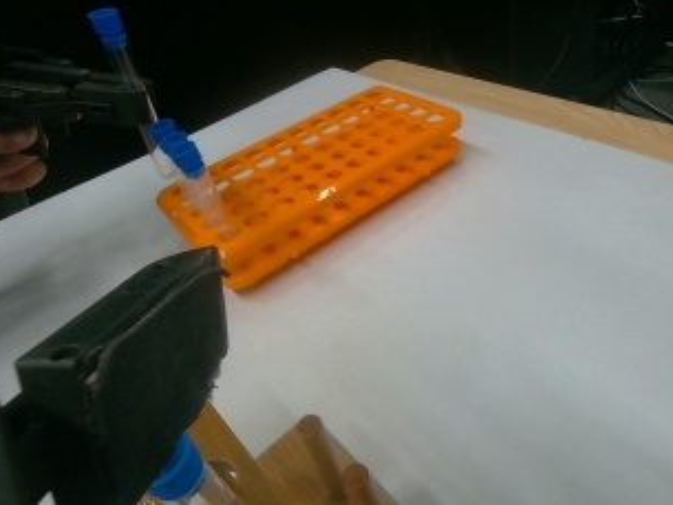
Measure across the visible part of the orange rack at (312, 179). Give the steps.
Actual span ≈ 23.8 cm
Edges: (192, 244), (455, 113)
Span in pixels = √((455 - 192)² + (244 - 113)²) = 294 px
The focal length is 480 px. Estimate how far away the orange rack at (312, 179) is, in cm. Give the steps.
Distance from the camera = focal length × actual span / span in pixels = 480 × 23.8 / 294 = 38.9 cm
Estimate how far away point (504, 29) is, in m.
1.554
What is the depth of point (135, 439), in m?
0.063
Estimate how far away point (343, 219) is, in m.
0.374
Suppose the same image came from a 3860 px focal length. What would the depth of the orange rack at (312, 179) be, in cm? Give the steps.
Distance from the camera = focal length × actual span / span in pixels = 3860 × 23.8 / 294 = 312.5 cm
